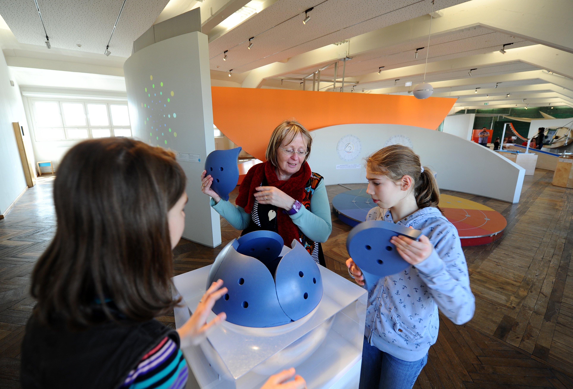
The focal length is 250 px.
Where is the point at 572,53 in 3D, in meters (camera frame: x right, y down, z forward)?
(4.55, -2.25, 4.05)

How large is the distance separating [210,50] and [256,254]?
649 cm

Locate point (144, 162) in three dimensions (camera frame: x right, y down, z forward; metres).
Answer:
(-0.29, -0.07, 0.52)

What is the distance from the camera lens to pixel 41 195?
7.01 m

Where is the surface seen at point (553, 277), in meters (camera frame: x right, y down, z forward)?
(3.33, 1.03, 3.18)

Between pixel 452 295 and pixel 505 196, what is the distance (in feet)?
25.2

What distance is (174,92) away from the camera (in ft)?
11.5

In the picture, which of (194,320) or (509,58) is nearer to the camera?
(194,320)

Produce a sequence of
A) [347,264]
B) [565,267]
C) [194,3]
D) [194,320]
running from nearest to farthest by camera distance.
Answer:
[194,320]
[347,264]
[565,267]
[194,3]

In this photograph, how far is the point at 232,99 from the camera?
19.9 feet

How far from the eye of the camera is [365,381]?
1238mm

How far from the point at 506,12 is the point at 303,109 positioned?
4.24m

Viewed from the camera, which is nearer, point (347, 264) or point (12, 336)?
point (347, 264)

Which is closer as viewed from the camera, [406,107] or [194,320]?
[194,320]

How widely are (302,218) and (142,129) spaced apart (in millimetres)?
4197

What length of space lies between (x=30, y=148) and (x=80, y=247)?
12.8m

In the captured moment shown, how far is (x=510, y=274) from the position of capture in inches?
127

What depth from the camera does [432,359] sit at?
2.01 m

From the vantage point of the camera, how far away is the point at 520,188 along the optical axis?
21.2ft

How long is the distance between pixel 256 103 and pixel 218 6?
233 cm

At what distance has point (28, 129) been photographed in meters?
9.53

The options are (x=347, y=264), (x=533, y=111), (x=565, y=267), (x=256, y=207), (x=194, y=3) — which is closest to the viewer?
(x=347, y=264)

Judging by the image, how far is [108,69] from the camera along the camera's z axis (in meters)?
8.30
